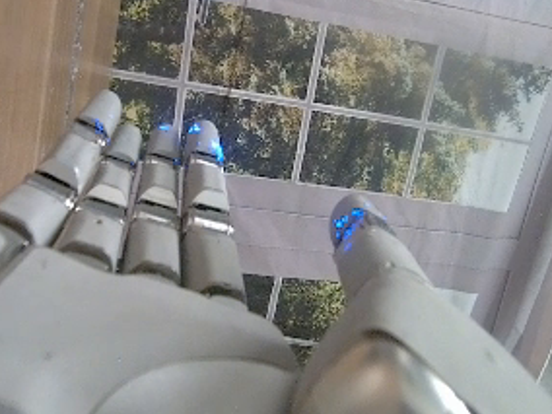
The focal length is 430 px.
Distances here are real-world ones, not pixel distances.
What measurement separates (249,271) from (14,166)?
1.671 feet

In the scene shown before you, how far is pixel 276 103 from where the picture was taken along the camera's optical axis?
655 millimetres

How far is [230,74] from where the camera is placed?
626mm

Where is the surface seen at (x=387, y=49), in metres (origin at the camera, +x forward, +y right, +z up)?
(0.674, 0.166, 0.223)

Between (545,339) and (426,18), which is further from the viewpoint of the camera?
(545,339)

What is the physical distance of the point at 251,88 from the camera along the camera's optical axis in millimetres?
639

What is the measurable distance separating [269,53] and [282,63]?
0.03 meters

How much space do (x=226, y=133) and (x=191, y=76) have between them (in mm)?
93

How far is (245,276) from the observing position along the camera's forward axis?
724mm

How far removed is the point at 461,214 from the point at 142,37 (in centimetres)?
58.9

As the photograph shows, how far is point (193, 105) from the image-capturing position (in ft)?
2.05

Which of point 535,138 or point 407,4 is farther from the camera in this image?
point 535,138

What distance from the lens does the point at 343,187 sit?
72.3 centimetres

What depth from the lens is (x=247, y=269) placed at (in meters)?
0.72

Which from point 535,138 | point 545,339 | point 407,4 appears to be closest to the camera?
point 407,4

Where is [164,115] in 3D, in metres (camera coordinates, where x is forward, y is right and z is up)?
(0.617, -0.167, 0.125)

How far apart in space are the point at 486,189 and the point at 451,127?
0.415ft

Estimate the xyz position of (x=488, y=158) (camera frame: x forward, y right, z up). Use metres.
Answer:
(0.770, 0.347, 0.078)

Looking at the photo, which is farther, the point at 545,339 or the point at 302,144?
the point at 545,339

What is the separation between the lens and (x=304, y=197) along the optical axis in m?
0.71

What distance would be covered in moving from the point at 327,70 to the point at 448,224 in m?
0.33

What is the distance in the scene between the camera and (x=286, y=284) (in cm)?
74.5

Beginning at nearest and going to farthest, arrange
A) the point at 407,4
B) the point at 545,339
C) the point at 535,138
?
the point at 407,4 → the point at 535,138 → the point at 545,339
